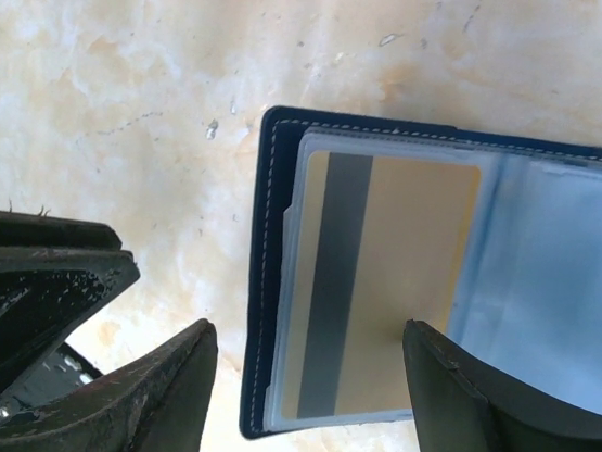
In the direction the fingers point, how far is the card holder at <517, 163> ahead of the jaws? Use inches. Leave out the unit.
Answer: 1.4
Identify whether the card holder at <517, 163> is left or right of the gripper in the image.
Answer: right
